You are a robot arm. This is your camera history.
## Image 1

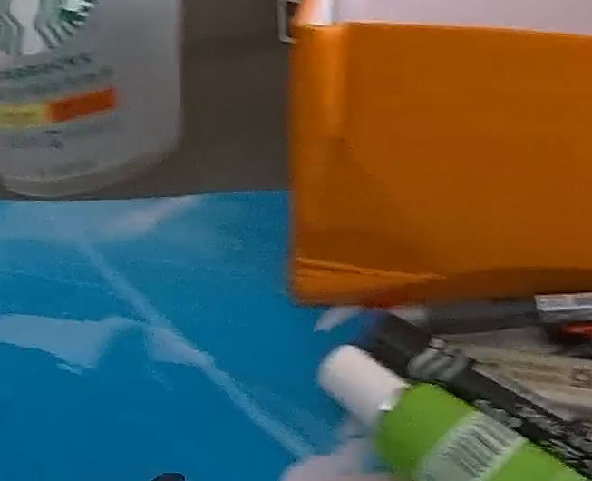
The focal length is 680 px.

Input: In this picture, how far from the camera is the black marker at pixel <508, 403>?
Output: 17.2 cm
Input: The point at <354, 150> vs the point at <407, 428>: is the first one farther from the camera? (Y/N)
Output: Y
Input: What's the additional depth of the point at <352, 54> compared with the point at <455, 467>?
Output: 3.3 cm
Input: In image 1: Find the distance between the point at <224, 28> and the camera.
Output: 52.3 cm
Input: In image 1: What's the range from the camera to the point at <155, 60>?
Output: 32.4 cm
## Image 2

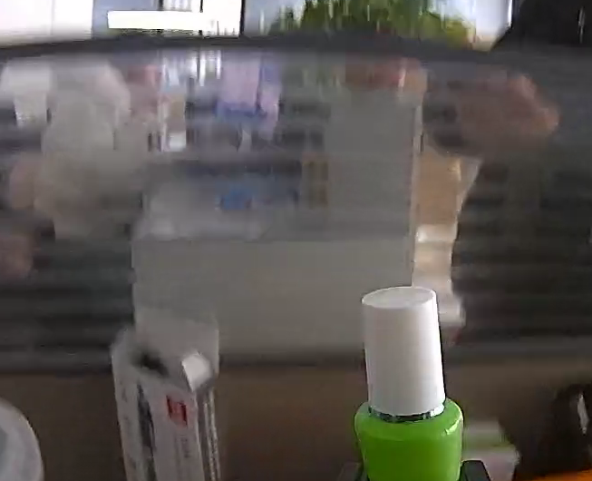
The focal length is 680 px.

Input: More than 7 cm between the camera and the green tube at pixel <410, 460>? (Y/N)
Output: Y
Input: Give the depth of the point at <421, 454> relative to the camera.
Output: 11.3 cm
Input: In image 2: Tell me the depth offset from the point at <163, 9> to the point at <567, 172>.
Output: -406.8 cm
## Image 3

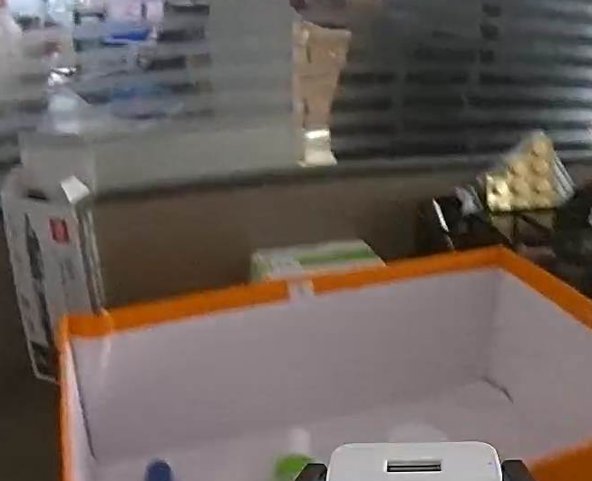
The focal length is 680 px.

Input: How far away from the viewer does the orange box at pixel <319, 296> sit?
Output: 40.5 cm
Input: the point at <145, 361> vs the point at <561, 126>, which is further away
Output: the point at <561, 126>
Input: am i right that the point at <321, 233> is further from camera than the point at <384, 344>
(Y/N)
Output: Y
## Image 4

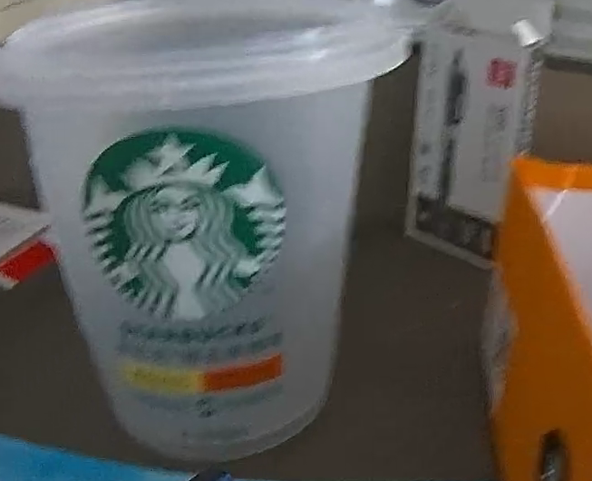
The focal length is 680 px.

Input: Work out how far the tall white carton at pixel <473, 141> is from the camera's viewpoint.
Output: 39.6 cm
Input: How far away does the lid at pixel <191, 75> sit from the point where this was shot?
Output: 19.2 cm
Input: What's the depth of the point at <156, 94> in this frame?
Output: 19.4 cm
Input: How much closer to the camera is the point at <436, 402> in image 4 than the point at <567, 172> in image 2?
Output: 14.1 cm
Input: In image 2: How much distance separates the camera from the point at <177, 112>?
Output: 42.3 cm
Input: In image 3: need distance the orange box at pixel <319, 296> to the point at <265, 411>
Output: 8.3 cm
